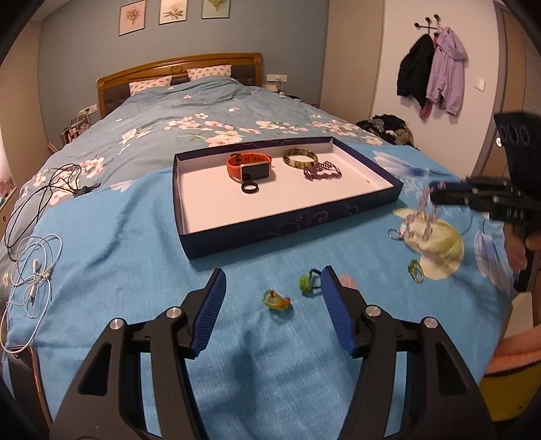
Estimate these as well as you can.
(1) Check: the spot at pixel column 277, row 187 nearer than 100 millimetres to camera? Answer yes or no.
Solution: no
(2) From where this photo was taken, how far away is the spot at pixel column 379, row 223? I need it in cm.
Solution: 23.9 centimetres
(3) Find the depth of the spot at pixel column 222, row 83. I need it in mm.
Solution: 1552 millimetres
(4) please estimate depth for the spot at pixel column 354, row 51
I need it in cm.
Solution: 159.1 centimetres
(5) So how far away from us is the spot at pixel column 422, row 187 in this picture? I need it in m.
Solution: 0.330 metres
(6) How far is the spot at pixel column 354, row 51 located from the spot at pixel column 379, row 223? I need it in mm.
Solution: 2380 millimetres
